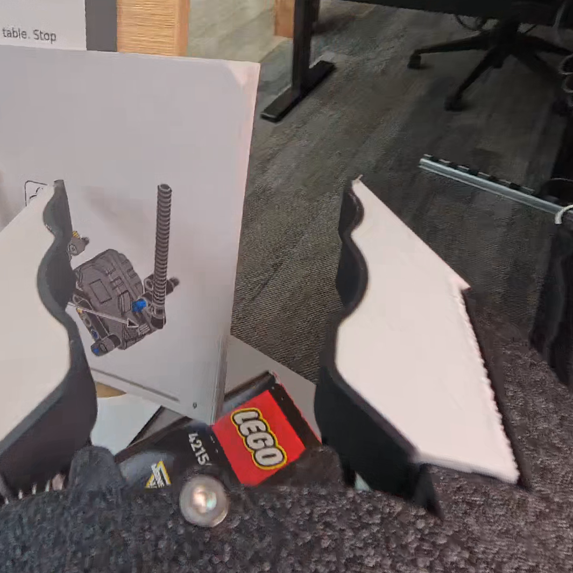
**Question:** I'd like the distance from the camera to the booklet at (117, 208).
**Answer:** Depth: 13.8 centimetres.

**Question:** the spot at (322, 315) or the spot at (128, 551) nearer to camera
**Answer:** That's the spot at (128, 551).

**Question:** Nearer to camera: the spot at (218, 47), or the spot at (342, 296)?
**Answer:** The spot at (342, 296) is the nearer one.

